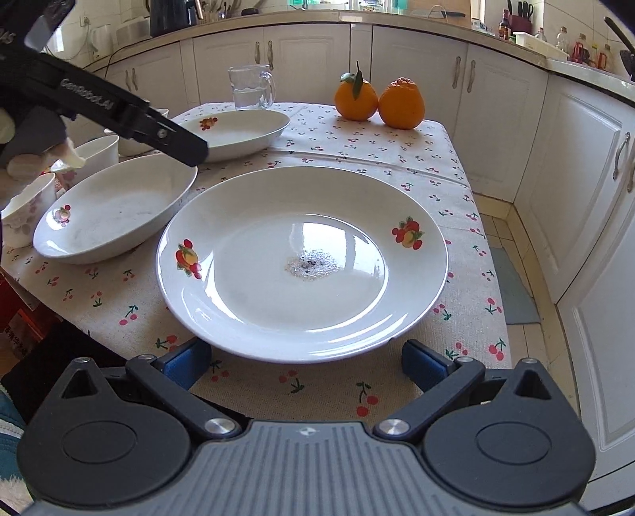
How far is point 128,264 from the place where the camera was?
0.20 metres

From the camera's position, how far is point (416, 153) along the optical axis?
14.46 inches

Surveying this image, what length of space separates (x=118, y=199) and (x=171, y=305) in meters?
0.24

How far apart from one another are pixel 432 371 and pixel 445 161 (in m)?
0.35

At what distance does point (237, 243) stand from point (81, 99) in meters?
0.15

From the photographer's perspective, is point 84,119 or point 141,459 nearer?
point 141,459

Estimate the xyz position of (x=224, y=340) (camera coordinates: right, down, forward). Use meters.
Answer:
(-0.034, 0.028, 0.117)

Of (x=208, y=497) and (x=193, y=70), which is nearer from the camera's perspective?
(x=208, y=497)

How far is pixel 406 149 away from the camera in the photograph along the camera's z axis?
0.38 metres

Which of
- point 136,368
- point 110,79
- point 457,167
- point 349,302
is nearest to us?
point 136,368

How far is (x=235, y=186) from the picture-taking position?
0.742 feet

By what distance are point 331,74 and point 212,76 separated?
0.58 metres

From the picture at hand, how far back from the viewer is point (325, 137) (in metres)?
0.40

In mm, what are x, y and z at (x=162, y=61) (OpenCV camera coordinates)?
(-751, -1093, 1101)

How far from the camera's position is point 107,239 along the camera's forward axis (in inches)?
8.84

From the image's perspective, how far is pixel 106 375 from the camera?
0.07 meters

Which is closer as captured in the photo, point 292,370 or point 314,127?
point 292,370

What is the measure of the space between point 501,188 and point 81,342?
1496mm

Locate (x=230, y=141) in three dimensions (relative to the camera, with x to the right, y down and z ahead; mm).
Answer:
(-112, -194, 395)

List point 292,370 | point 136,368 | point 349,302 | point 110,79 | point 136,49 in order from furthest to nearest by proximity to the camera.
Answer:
1. point 110,79
2. point 136,49
3. point 349,302
4. point 292,370
5. point 136,368

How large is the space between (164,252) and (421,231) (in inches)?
6.58

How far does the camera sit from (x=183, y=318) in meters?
0.12

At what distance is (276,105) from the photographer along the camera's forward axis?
549 mm
